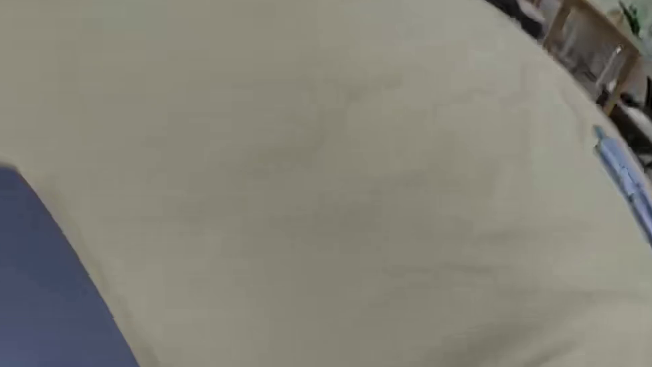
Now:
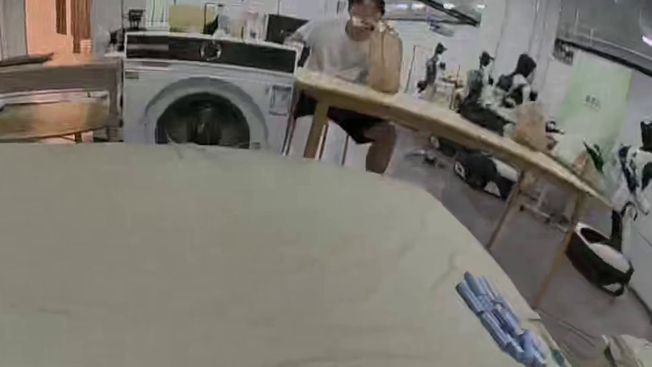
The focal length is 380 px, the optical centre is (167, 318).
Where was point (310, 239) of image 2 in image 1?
[394, 37]
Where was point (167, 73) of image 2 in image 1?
out of view
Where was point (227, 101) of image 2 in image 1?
out of view
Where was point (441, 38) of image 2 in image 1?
out of view
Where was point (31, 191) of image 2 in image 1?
out of view
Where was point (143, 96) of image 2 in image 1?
out of view
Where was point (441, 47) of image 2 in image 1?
out of view
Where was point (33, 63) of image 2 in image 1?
out of view
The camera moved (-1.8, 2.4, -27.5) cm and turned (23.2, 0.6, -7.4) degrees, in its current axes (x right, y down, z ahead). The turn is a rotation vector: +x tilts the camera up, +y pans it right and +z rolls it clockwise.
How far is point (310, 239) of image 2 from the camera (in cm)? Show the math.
In image 1: (394, 37)
Lens distortion: too large to triangulate
Depth ~ 57.1 cm
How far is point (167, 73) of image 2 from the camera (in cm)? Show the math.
In image 1: out of view, so can't triangulate
Depth ~ 111.6 cm
